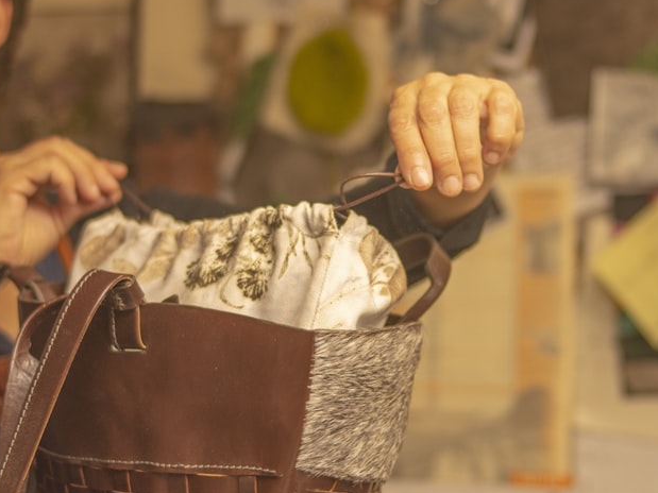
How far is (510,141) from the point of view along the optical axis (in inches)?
26.4

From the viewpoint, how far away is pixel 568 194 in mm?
1606

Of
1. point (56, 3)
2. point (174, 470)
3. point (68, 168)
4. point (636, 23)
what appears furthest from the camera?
point (56, 3)

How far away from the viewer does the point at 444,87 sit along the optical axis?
678 mm

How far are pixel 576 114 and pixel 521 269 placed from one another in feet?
0.83

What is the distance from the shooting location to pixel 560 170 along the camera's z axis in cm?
161

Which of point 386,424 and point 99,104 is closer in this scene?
point 386,424

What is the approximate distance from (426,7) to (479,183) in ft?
3.35

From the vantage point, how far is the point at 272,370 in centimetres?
62

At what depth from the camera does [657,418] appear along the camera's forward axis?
157 cm

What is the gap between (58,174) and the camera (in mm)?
854

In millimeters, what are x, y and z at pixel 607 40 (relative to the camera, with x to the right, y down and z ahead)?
(421, -311, 1584)

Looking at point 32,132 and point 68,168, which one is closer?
point 68,168

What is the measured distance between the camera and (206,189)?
1746mm

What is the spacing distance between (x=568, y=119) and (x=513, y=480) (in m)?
0.55

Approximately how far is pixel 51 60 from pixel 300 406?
1.36 m

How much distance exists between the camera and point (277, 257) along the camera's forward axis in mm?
676

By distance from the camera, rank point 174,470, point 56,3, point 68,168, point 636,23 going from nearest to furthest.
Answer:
point 174,470, point 68,168, point 636,23, point 56,3

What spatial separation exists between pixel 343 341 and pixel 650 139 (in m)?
1.08

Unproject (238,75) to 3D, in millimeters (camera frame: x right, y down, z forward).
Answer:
(-149, -283, 1749)

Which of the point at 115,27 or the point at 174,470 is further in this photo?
the point at 115,27

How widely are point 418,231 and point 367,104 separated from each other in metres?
0.83

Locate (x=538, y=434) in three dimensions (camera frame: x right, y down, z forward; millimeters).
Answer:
(317, 284, 1594)
